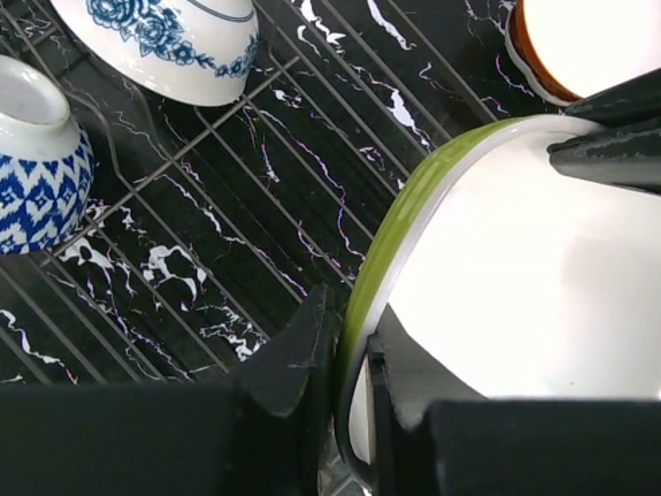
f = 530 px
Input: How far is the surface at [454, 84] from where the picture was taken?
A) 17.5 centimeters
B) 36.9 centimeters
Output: B
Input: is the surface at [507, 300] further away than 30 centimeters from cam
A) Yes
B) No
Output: B
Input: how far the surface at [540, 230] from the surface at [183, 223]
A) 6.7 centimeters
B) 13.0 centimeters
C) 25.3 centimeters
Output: C
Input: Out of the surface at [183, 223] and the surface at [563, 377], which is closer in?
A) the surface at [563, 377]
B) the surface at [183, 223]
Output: A
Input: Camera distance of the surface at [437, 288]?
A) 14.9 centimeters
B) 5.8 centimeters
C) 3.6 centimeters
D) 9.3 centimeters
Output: A
